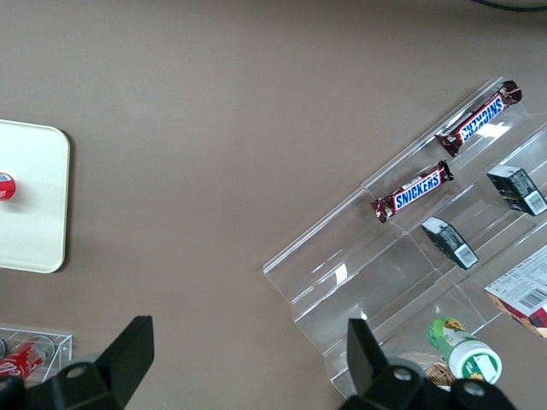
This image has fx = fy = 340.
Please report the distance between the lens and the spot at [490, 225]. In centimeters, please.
approx. 59.8 cm
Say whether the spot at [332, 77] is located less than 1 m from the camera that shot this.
yep
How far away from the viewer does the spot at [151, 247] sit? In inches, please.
approx. 24.3 in
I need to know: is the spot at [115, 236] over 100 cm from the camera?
nope
